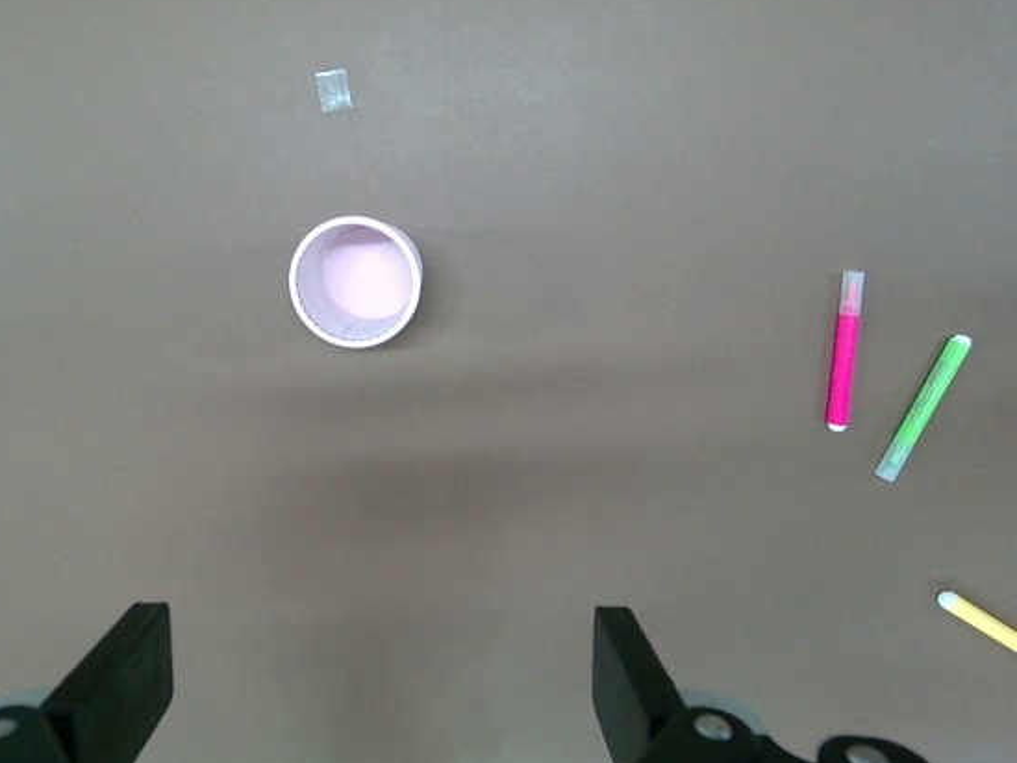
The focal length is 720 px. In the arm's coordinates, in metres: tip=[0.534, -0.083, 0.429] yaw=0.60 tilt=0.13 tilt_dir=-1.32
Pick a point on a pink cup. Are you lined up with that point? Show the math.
Pink cup: pixel (356, 282)
Going straight down, the gripper lands at: (441, 313)
Gap right in the image ≈ -0.068 m
Gap up in the image ≈ 0.027 m
Image right, in the arm's axes = (cos(yaw), sin(yaw)) = (cos(0.60), sin(0.60)) = (0.825, 0.565)
Image up, in the arm's axes = (-sin(yaw), cos(yaw)) = (-0.565, 0.825)
Move = gap right · image right + gap up · image up = -0.068 · (0.825, 0.565) + 0.027 · (-0.565, 0.825) = (-0.071, -0.016) m
Goal = tip + move = (0.534, -0.083) + (-0.071, -0.016) = (0.463, -0.099) m
Distance to move = √((-0.071)² + (-0.016)²) = 0.073 m
Lined up (within 0.02 m)? 0.073 ≥ 0.02, so no
